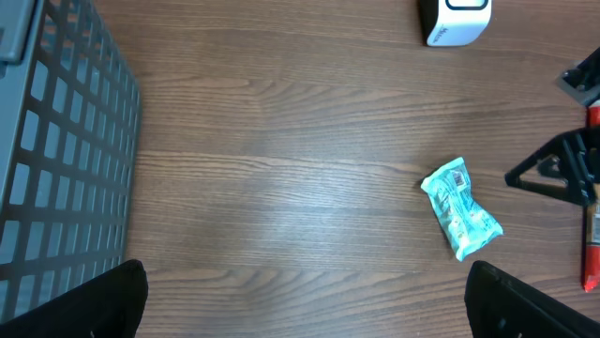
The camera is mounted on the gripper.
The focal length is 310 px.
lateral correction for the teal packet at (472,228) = right
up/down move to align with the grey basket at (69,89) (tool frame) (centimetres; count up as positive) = 2.3
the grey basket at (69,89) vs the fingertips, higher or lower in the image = higher
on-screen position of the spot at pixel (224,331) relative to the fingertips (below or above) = below
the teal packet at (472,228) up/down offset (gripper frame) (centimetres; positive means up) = -19.8
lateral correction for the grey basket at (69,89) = left
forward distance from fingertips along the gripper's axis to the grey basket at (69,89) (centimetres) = 17.7
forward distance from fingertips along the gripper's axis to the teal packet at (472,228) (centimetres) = 28.7
